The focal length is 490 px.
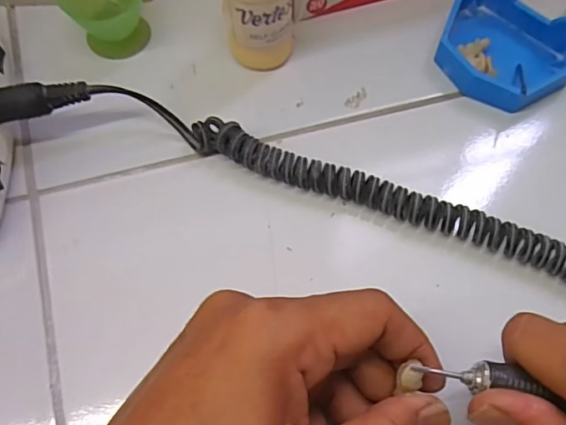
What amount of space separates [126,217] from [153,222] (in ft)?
0.044

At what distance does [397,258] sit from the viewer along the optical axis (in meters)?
0.239

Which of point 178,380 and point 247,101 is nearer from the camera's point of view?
point 178,380

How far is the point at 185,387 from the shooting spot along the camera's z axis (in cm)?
14.9

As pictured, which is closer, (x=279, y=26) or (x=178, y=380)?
(x=178, y=380)

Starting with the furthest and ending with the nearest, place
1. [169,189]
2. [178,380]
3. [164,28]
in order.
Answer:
[164,28], [169,189], [178,380]

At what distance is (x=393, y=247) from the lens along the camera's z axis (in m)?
0.242

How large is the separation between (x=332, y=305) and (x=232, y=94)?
157 millimetres

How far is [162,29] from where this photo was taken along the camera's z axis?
12.27 inches

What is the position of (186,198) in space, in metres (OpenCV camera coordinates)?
(-0.048, -0.006, 0.258)

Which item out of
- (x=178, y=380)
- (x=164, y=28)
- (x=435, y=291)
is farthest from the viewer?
(x=164, y=28)

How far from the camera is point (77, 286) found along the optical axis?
24.0cm

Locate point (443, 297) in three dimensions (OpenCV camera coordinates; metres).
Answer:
(0.078, 0.041, 0.229)

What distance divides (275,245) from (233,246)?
0.068 feet

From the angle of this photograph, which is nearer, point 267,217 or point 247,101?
point 267,217

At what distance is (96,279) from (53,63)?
0.135m

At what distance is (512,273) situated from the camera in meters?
0.233

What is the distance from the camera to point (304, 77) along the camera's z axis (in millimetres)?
291

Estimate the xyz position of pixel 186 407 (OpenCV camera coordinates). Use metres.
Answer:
(-0.028, 0.058, 0.145)

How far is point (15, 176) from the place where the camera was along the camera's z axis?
26.5 centimetres

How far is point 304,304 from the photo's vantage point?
162 millimetres

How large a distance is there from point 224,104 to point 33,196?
108mm

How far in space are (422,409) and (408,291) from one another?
0.219ft
